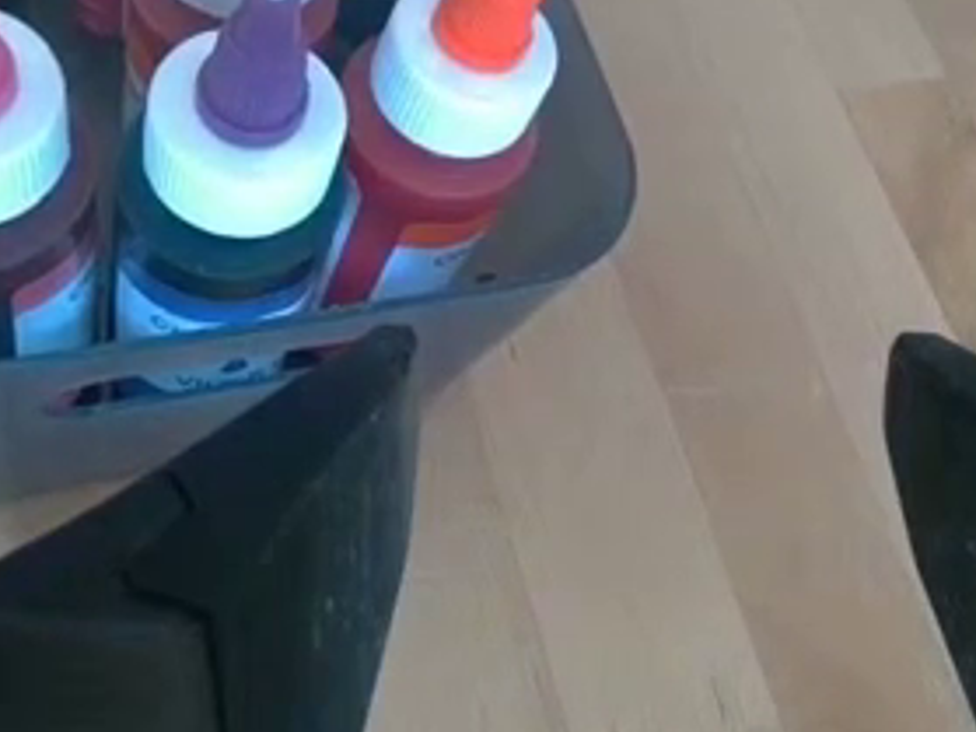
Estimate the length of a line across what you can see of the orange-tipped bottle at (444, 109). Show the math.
True span ≈ 2.7 cm
Endpoints: (353, 101), (534, 117)
Span in pixels = √((534 - 353)² + (117 - 101)²) = 182 px
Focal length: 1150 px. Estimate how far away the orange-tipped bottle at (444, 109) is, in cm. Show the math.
Depth = focal length × true span / span in pixels = 1150 × 2.7 / 182 = 17.1 cm
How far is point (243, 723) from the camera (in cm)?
6.5
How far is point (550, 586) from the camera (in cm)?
24.1
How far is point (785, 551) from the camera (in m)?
0.263
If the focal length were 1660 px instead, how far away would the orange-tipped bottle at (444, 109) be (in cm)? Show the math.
Depth = focal length × true span / span in pixels = 1660 × 2.7 / 182 = 24.6 cm
